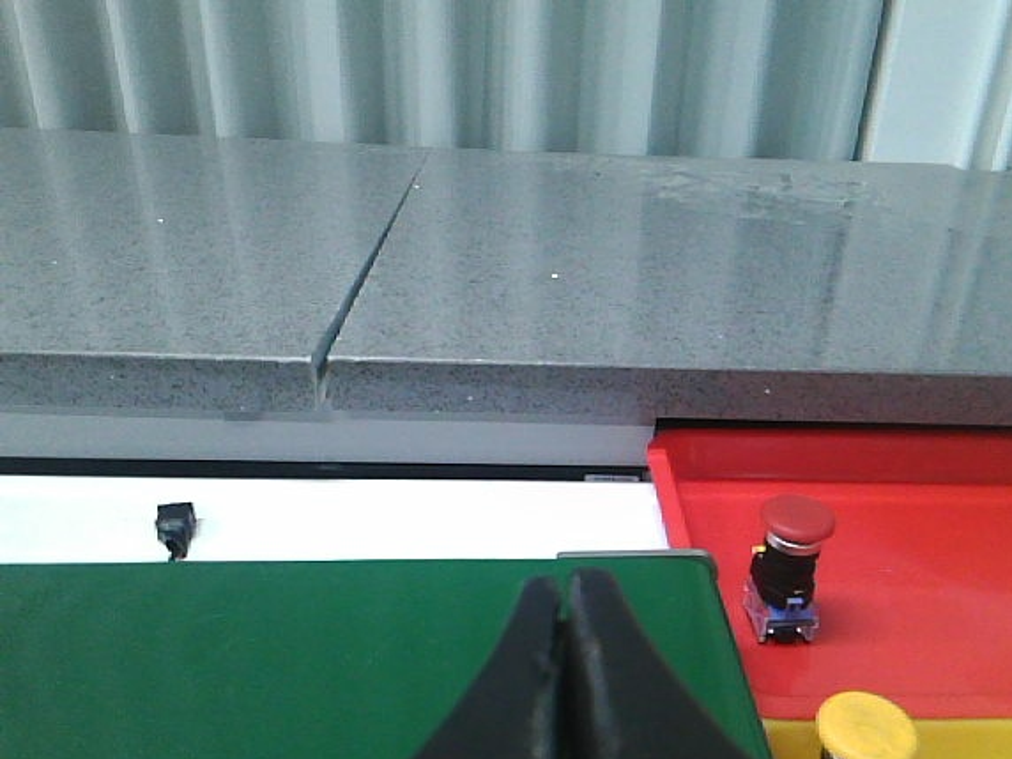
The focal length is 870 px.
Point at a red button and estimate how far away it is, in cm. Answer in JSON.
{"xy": [800, 521], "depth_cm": 45.2}
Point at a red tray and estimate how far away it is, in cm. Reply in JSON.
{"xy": [973, 597], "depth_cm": 51.9}
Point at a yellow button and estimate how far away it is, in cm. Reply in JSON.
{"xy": [867, 733], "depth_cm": 33.4}
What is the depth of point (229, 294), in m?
0.640
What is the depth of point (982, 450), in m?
0.610
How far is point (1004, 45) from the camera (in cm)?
106.2
